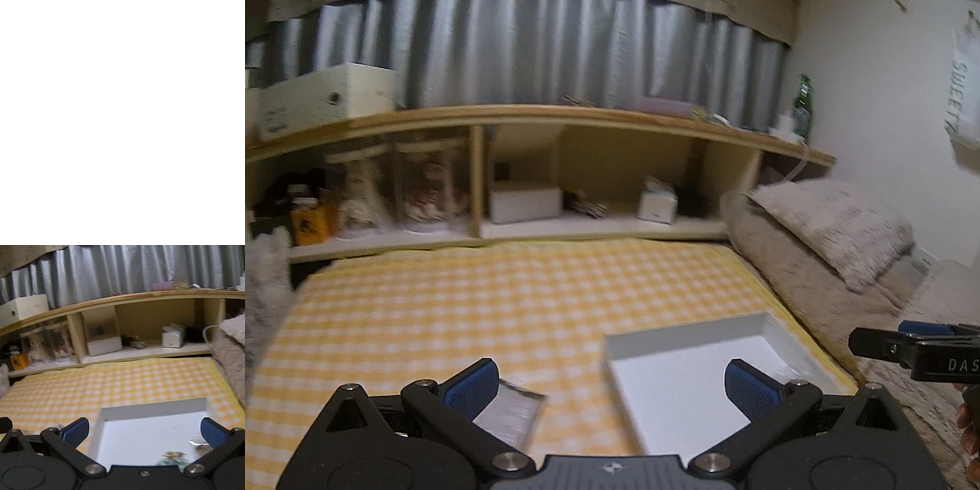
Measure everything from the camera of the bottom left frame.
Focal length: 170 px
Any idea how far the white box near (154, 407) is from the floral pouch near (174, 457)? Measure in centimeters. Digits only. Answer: 18
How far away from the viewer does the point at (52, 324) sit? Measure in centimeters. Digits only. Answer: 82
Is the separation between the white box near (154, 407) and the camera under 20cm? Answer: no
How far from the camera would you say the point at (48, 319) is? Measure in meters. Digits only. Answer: 0.75
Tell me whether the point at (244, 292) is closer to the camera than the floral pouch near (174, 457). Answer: no
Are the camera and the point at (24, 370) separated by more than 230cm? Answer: no
